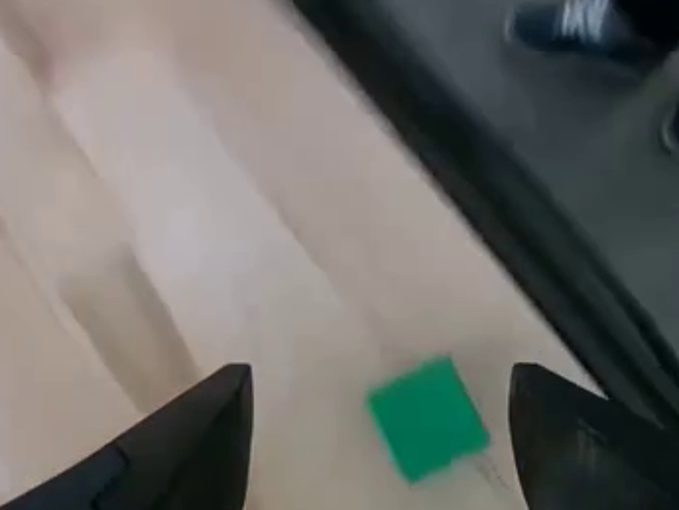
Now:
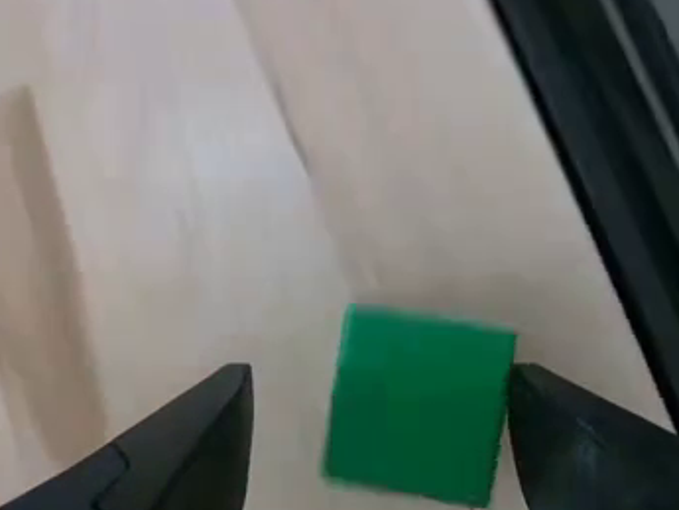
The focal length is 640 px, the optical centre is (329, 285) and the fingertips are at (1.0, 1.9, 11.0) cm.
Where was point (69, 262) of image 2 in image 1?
[184, 352]
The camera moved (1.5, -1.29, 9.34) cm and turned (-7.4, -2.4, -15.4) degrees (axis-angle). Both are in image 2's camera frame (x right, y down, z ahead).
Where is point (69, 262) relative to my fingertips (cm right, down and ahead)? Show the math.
Match in image 1: (184, 352)
Lens distortion: small
Corrected for the turn = (184, 352) rotated by (7.4, 2.4, 15.4) degrees = (210, 233)
Disparity in x = 210 − 69 = 141 px
Pixels from centre = 210 − 329 = -119 px
Depth = (focal length × move right − pixels from centre × move ahead) / disparity = (640 × 1.5 − (-119) × 9.34) / 141 = (960 − (-1111.46)) / 141 = 2071.46 / 141 = 14.7 cm
Right of the camera = (x − centre x) × depth / focal length = (69 − 329) × 14.7 / 640 = -6.0 cm
Down from the camera = (y − centre y) × depth / focal length = (262 − 285) × 14.7 / 640 = -0.5 cm
Offset = (right, down, depth) − fingertips = (-6.0, -0.5, 14.7) − (1.0, 1.9, 11.0) = (-7.0, -2.4, 3.7) cm
If I closed now, would that point be between the fingertips? no
